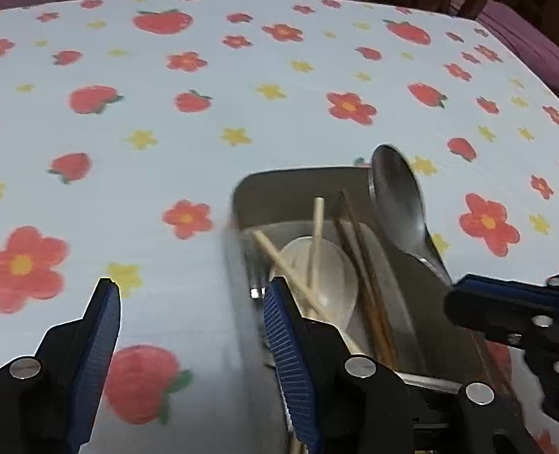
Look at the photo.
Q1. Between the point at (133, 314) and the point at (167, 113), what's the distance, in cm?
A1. 20.5 centimetres or so.

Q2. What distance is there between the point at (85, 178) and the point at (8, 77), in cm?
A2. Around 20.5 centimetres.

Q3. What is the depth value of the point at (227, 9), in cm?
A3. Somewhere near 53.9 centimetres.

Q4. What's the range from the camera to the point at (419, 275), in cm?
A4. Estimated at 26.9 centimetres.

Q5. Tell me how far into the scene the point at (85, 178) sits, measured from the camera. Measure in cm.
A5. 30.2 centimetres, roughly.

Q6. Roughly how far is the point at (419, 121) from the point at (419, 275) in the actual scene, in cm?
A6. Somewhere around 22.7 centimetres.

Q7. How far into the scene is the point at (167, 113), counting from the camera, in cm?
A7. Close to 36.8 centimetres.

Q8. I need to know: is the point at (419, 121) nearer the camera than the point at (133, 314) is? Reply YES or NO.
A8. NO

